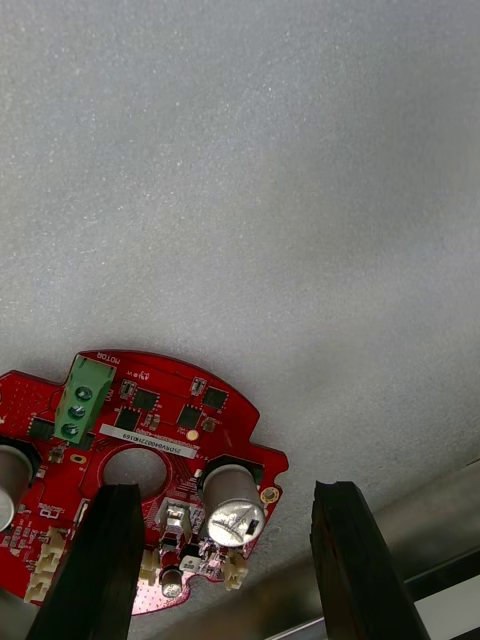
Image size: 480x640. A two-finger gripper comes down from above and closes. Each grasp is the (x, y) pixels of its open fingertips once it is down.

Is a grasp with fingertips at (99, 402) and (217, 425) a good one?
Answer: No

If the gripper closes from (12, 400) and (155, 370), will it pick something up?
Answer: Yes

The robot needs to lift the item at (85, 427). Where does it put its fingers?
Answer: [[22, 377], [147, 408]]

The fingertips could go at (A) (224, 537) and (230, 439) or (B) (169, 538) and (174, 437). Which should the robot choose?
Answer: A

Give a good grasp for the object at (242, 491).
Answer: [[164, 507], [291, 474]]

